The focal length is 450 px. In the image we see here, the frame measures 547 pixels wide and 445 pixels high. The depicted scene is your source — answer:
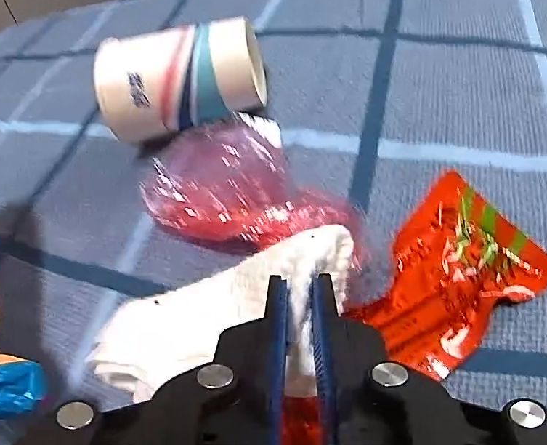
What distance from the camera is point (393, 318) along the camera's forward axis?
151mm

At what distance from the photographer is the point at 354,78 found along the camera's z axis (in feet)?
0.86

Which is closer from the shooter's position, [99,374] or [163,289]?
[99,374]

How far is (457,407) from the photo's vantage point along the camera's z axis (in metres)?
0.07

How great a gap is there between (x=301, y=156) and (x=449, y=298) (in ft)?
0.38

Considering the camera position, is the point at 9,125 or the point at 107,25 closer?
the point at 9,125

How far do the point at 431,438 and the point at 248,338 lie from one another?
0.154ft

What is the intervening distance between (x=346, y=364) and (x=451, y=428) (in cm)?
2.7

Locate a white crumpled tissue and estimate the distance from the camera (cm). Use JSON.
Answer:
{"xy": [219, 312], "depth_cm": 15.2}

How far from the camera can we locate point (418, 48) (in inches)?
10.58

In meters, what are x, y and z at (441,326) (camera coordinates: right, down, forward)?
(0.061, 0.039, 0.153)

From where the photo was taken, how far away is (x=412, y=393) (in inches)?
2.92

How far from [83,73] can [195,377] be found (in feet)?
1.19

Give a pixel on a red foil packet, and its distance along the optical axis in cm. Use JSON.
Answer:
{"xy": [459, 283], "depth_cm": 15.4}

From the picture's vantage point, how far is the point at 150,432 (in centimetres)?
6.6

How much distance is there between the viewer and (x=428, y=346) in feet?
0.50

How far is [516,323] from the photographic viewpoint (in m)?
0.16

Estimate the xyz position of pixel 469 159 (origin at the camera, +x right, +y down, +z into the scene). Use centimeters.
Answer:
(9.8, -3.0, 20.8)
